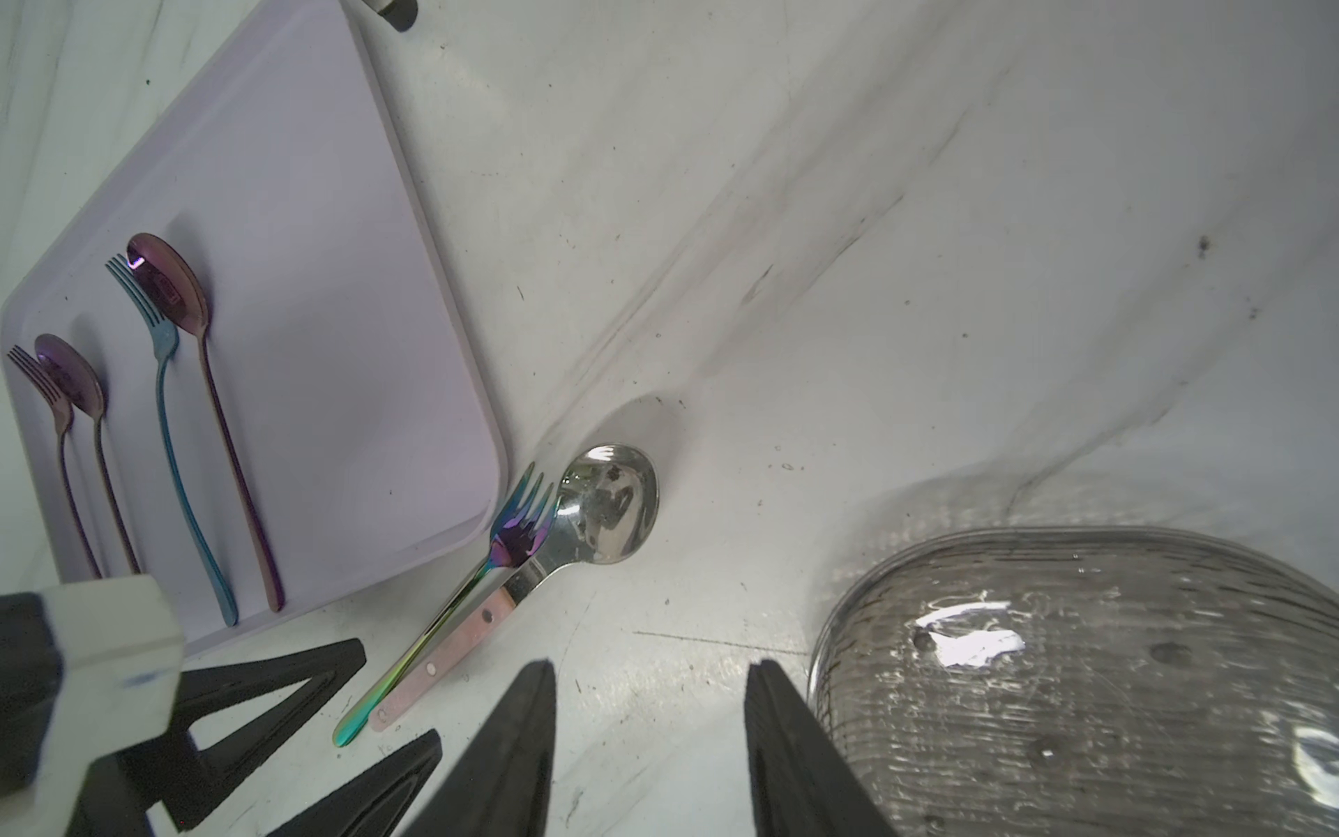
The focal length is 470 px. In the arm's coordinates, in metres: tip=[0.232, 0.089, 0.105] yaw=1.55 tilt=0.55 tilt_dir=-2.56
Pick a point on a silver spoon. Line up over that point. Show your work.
Silver spoon: pixel (607, 489)
Going straight down, the gripper lands at: (735, 556)
Error right in the image ≈ -0.044 m
Error up in the image ≈ 0.024 m
Image right, in the arm's axes = (cos(yaw), sin(yaw)) = (cos(1.55), sin(1.55)) = (0.021, 1.000)
Image up, in the arm's axes = (-sin(yaw), cos(yaw)) = (-1.000, 0.021)
Move = error right × image right + error up × image up = -0.044 × (0.021, 1.000) + 0.024 × (-1.000, 0.021) = (-0.025, -0.043) m
Goal = tip + move = (0.232, 0.089) + (-0.025, -0.043) = (0.207, 0.046) m
Length of the move = √((-0.025)² + (-0.043)²) = 0.050 m
Already lined up (within 0.02 m)? 0.050 ≥ 0.02, so no
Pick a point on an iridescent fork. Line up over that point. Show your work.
Iridescent fork: pixel (523, 521)
Going straight down, the gripper lands at: (735, 556)
Error right in the image ≈ -0.092 m
Error up in the image ≈ 0.006 m
Image right, in the arm's axes = (cos(yaw), sin(yaw)) = (cos(1.55), sin(1.55)) = (0.021, 1.000)
Image up, in the arm's axes = (-sin(yaw), cos(yaw)) = (-1.000, 0.021)
Move = error right × image right + error up × image up = -0.092 × (0.021, 1.000) + 0.006 × (-1.000, 0.021) = (-0.008, -0.092) m
Goal = tip + move = (0.232, 0.089) + (-0.008, -0.092) = (0.224, -0.003) m
Length of the move = √((-0.008)² + (-0.092)²) = 0.092 m
Already lined up (within 0.02 m)? 0.092 ≥ 0.02, so no
